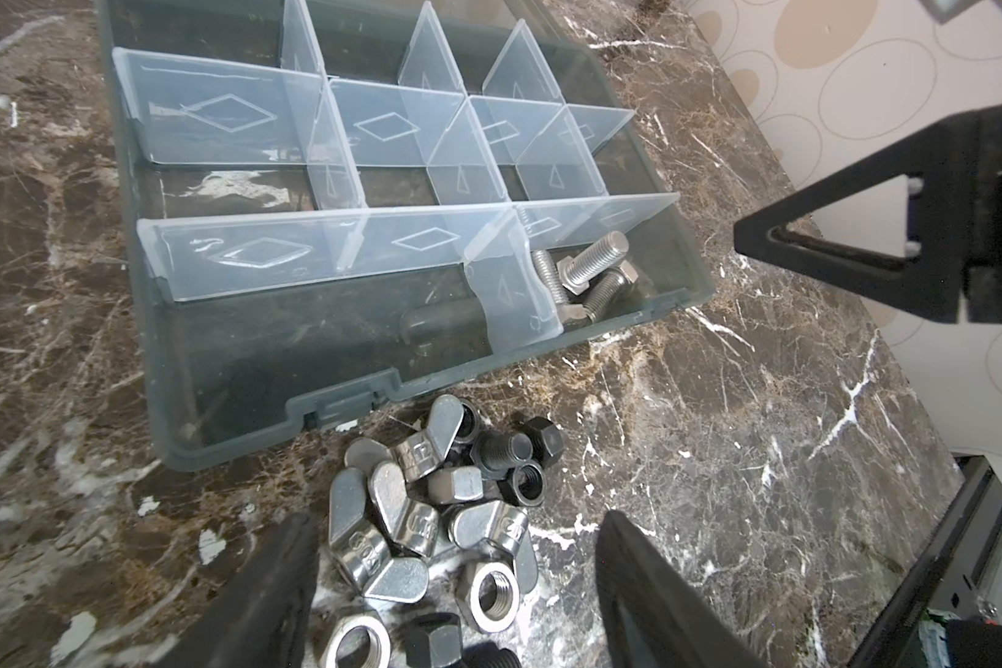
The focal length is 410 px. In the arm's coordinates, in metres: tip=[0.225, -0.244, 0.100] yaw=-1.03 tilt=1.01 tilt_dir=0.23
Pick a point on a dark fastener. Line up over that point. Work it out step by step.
Dark fastener: pixel (432, 641)
Going straight down, the gripper lands at: (359, 538)
Gap right in the image ≈ 0.028 m
Gap up in the image ≈ -0.031 m
Image right, in the arm's axes = (cos(yaw), sin(yaw)) = (cos(-1.03), sin(-1.03)) = (0.515, -0.857)
Image up, in the arm's axes = (-sin(yaw), cos(yaw)) = (0.857, 0.515)
Move = gap right · image right + gap up · image up = 0.028 · (0.515, -0.857) + (-0.031) · (0.857, 0.515) = (-0.012, -0.040) m
New position = tip + move = (0.225, -0.244) + (-0.012, -0.040) = (0.213, -0.284) m
Length of the move = √((-0.012)² + (-0.040)²) = 0.042 m
Lined up already (within 0.02 m)? 0.042 ≥ 0.02, so no
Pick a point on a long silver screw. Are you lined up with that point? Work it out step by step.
Long silver screw: pixel (603, 253)
Going straight down, the gripper lands at: (359, 538)
Gap right in the image ≈ 0.120 m
Gap up in the image ≈ 0.133 m
Image right, in the arm's axes = (cos(yaw), sin(yaw)) = (cos(-1.03), sin(-1.03)) = (0.515, -0.857)
Image up, in the arm's axes = (-sin(yaw), cos(yaw)) = (0.857, 0.515)
Move = gap right · image right + gap up · image up = 0.120 · (0.515, -0.857) + 0.133 · (0.857, 0.515) = (0.176, -0.034) m
New position = tip + move = (0.225, -0.244) + (0.176, -0.034) = (0.401, -0.278) m
Length of the move = √(0.176² + (-0.034)²) = 0.179 m
Lined up (within 0.02 m)? 0.179 ≥ 0.02, so no
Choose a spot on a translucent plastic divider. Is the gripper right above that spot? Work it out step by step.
Translucent plastic divider: pixel (522, 75)
Going straight down, the gripper lands at: (359, 538)
Gap right in the image ≈ 0.075 m
Gap up in the image ≈ 0.250 m
Image right, in the arm's axes = (cos(yaw), sin(yaw)) = (cos(-1.03), sin(-1.03)) = (0.515, -0.857)
Image up, in the arm's axes = (-sin(yaw), cos(yaw)) = (0.857, 0.515)
Move = gap right · image right + gap up · image up = 0.075 · (0.515, -0.857) + 0.250 · (0.857, 0.515) = (0.253, 0.064) m
New position = tip + move = (0.225, -0.244) + (0.253, 0.064) = (0.478, -0.180) m
Length of the move = √(0.253² + 0.064²) = 0.261 m
Lined up (within 0.02 m)? 0.261 ≥ 0.02, so no
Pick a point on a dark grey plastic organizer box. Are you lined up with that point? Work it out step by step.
Dark grey plastic organizer box: pixel (260, 117)
Going straight down, the gripper lands at: (359, 538)
Gap right in the image ≈ -0.065 m
Gap up in the image ≈ 0.156 m
Image right, in the arm's axes = (cos(yaw), sin(yaw)) = (cos(-1.03), sin(-1.03)) = (0.515, -0.857)
Image up, in the arm's axes = (-sin(yaw), cos(yaw)) = (0.857, 0.515)
Move = gap right · image right + gap up · image up = -0.065 · (0.515, -0.857) + 0.156 · (0.857, 0.515) = (0.100, 0.136) m
New position = tip + move = (0.225, -0.244) + (0.100, 0.136) = (0.325, -0.108) m
Length of the move = √(0.100² + 0.136²) = 0.169 m
Lined up (within 0.02 m)? 0.169 ≥ 0.02, so no
